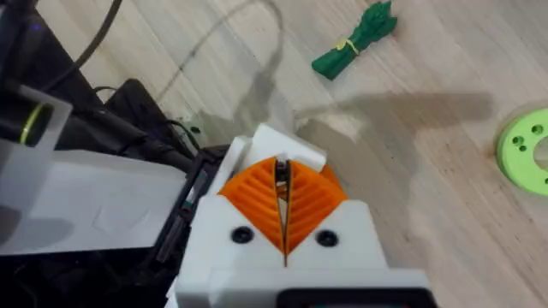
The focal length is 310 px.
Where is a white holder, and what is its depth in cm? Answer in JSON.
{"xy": [294, 150], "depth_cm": 21.4}
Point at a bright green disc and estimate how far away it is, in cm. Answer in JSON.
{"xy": [527, 150], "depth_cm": 30.9}
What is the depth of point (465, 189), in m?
0.348
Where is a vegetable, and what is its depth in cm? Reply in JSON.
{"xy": [355, 38], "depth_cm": 33.6}
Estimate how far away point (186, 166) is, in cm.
23.3
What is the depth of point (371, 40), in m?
0.343
